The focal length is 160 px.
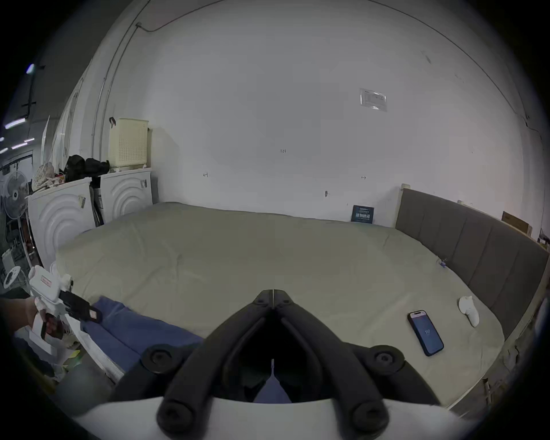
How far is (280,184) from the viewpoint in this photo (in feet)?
3.907

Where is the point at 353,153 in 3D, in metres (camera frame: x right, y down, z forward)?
(0.570, -0.486, 1.036)

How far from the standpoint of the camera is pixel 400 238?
777 mm

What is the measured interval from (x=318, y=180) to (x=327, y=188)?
0.290 ft

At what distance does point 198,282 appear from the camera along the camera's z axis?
0.425 m

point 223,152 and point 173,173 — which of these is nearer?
point 223,152

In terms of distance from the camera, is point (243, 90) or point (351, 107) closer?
point (351, 107)

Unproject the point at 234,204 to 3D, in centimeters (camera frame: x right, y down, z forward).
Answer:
(-32.8, -13.3, 129.4)

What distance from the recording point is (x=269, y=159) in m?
1.152

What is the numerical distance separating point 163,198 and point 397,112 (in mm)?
2287

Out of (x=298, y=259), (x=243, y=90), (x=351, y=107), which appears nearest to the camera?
(x=298, y=259)

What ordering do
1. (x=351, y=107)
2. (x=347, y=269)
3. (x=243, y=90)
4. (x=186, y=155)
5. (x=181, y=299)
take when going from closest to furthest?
(x=181, y=299) < (x=347, y=269) < (x=351, y=107) < (x=243, y=90) < (x=186, y=155)

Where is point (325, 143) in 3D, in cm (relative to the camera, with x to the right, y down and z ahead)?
(36.2, -55.5, 105.1)

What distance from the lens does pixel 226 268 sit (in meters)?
0.509

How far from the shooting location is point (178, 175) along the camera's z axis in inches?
51.90

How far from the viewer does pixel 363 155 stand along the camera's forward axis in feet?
3.368

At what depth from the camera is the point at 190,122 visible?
3.771 ft

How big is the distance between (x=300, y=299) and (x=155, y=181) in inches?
69.63

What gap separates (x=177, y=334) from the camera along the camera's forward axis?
9.72 inches

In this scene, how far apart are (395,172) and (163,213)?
1.757 meters

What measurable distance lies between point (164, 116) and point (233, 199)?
116.7 centimetres

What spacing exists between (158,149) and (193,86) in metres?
0.717

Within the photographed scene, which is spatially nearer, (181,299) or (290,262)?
(181,299)
